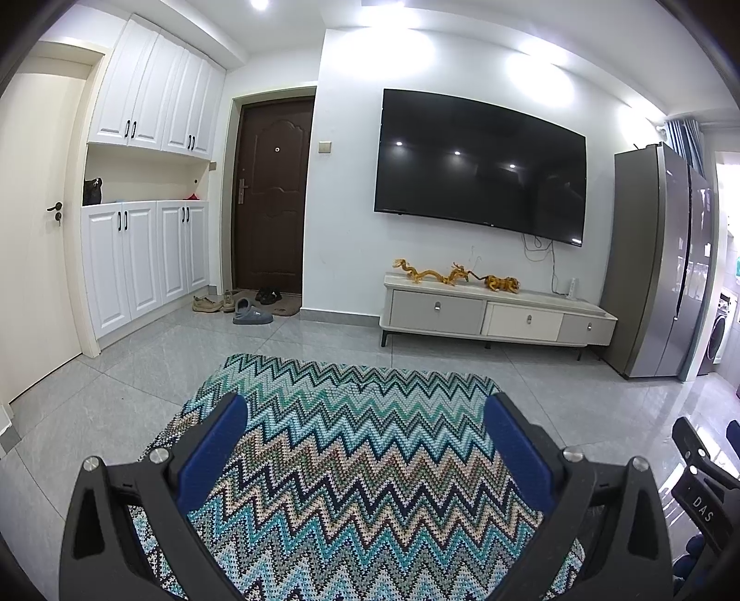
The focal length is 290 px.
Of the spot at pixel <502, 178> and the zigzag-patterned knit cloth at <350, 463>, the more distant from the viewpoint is the spot at pixel <502, 178>.
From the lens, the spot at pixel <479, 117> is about one hundred forty-four centimetres away.
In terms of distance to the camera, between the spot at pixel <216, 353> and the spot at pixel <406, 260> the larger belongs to the spot at pixel <406, 260>.
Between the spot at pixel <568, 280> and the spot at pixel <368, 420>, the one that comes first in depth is the spot at pixel <368, 420>.
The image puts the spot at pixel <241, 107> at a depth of two hundred six centimetres.
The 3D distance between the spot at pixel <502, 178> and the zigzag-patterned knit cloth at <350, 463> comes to one hundred eighty-seven centimetres.
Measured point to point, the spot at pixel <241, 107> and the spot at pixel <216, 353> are two hundred thirty-five centimetres apart.
